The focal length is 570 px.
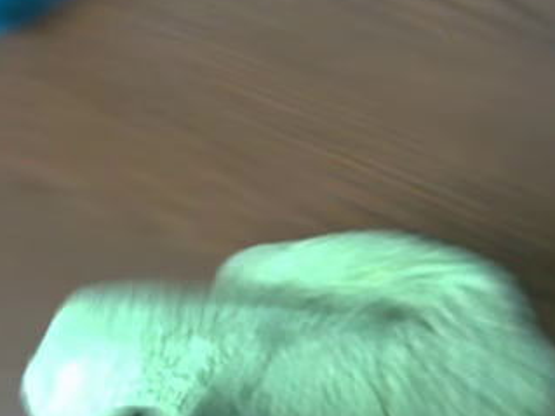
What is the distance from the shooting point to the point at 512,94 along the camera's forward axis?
32.5 cm

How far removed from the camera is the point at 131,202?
34.9 centimetres

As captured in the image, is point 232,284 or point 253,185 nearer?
point 232,284

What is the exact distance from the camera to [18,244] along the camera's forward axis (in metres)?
0.354

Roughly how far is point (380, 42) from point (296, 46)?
0.054m

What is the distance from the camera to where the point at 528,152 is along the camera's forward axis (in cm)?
30.7

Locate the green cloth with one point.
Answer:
[327,368]

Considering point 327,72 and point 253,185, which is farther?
point 327,72

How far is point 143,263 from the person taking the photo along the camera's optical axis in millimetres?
330

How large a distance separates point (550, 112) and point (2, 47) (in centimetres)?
37.7

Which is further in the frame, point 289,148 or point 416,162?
point 289,148

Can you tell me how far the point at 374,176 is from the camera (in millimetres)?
321

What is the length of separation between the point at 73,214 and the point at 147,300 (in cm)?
7.9

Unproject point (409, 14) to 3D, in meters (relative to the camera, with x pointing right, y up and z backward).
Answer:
(0.086, 0.124, -0.366)

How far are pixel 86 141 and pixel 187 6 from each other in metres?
0.120

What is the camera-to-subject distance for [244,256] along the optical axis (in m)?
0.318

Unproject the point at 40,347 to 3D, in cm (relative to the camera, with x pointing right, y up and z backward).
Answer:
(-13.1, -7.8, -32.1)

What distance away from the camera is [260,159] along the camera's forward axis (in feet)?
1.125
